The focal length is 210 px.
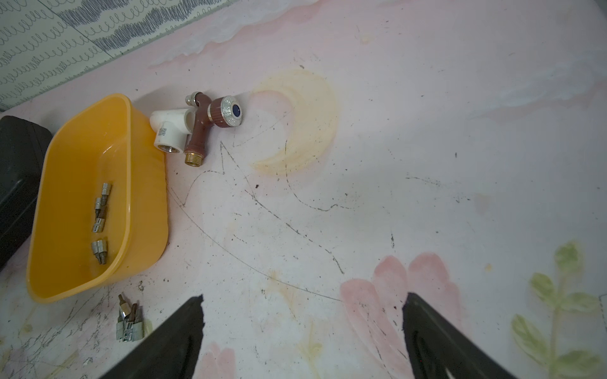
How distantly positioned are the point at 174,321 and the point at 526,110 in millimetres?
321

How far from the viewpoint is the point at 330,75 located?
28.6 cm

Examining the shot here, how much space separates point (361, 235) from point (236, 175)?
0.574 ft

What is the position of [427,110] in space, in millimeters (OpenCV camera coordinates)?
(142, -77, 236)

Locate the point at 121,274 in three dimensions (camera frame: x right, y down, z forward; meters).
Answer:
(-0.202, 0.094, 0.239)

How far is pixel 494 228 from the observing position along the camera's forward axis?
0.628 feet

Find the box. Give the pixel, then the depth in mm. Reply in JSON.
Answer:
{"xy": [147, 184], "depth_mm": 274}

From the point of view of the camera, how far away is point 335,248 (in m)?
0.226

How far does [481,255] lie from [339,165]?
0.502 feet

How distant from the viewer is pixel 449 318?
184 millimetres

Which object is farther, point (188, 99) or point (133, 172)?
point (188, 99)

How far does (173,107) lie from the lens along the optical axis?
361 mm

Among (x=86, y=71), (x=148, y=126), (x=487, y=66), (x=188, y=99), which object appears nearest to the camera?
(x=487, y=66)

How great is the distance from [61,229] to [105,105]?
0.176 metres

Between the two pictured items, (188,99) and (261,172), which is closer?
(261,172)

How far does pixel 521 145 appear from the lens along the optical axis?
0.202 metres

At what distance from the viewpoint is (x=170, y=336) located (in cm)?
7.3

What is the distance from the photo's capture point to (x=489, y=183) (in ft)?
0.660
